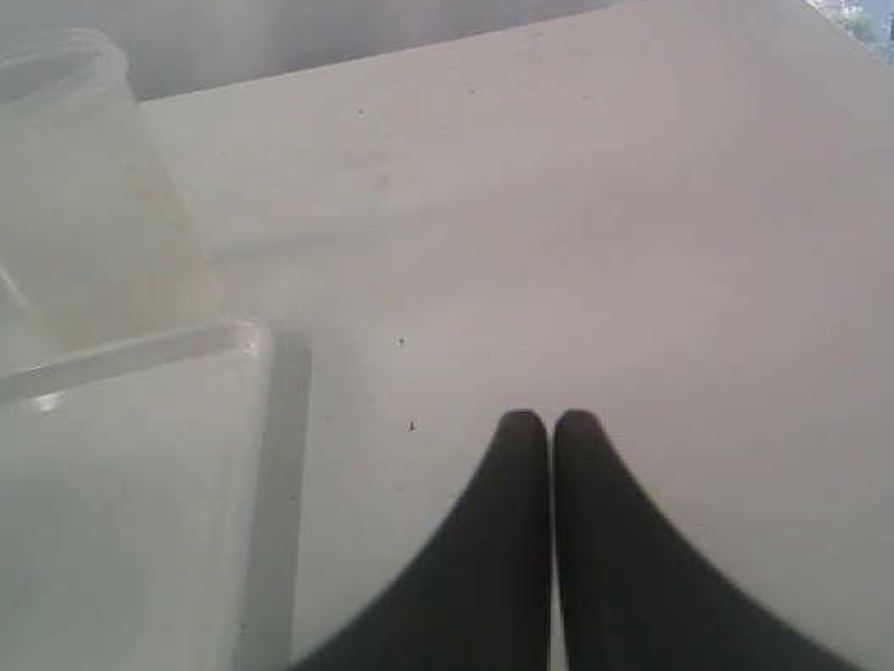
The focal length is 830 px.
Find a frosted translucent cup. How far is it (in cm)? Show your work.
Location: (71, 177)
Edge pixels: (31, 46), (119, 338)
Size in pixels = sqrt((119 - 31)^2 + (338 - 46)^2) = 305 px
Physical size ≈ 15.6 cm
Depth = focal length * physical size / size in pixels = 830 * 15.6 / 305 = 42.5 cm
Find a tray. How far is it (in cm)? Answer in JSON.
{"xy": [124, 414], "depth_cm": 40.2}
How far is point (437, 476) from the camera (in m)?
0.345
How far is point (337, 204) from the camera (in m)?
0.547
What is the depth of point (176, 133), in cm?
68.2
